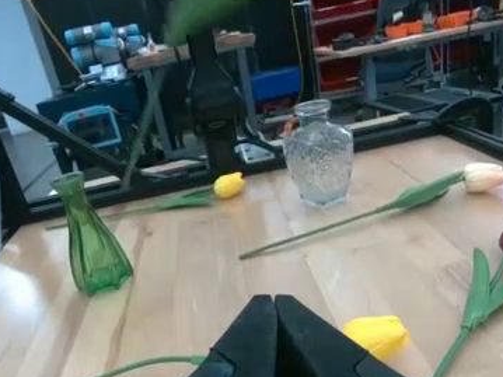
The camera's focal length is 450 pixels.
Euclidean distance to the yellow tulip at [379, 334] from fingertips	21.9 cm
the green vase separation from fingertips	41.7 cm
